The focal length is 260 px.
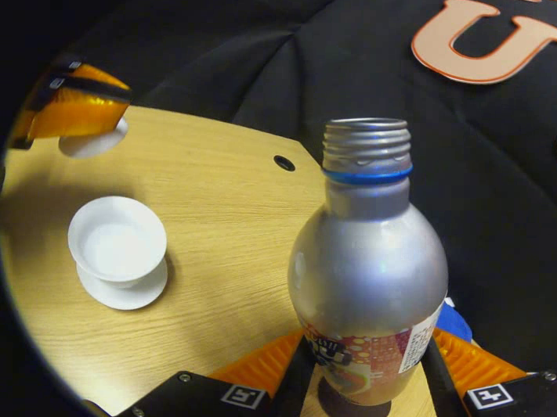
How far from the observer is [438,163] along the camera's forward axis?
0.38 metres

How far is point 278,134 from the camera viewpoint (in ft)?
2.51

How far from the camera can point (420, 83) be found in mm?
404

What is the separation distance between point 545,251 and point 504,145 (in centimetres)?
21.4

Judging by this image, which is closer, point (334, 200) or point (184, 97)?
point (334, 200)

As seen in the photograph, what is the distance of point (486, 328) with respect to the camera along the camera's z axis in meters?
0.29

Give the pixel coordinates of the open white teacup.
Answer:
(117, 240)

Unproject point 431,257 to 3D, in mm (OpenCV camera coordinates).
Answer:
(49, 19, 70)

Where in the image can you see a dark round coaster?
(354, 411)

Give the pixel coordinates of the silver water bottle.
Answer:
(367, 271)

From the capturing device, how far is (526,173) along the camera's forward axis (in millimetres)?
242

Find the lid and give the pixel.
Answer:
[92, 142]

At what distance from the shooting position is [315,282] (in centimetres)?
7.9

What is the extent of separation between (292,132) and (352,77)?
0.25 metres

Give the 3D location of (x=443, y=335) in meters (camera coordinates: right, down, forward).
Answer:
(0.086, 0.082, 0.102)

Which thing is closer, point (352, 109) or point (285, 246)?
point (285, 246)

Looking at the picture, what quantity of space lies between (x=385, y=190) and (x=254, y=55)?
0.86 meters

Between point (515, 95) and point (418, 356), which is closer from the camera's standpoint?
point (418, 356)

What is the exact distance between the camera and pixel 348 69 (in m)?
0.56

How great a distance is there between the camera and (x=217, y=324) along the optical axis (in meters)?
0.21

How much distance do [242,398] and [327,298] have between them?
0.186 feet
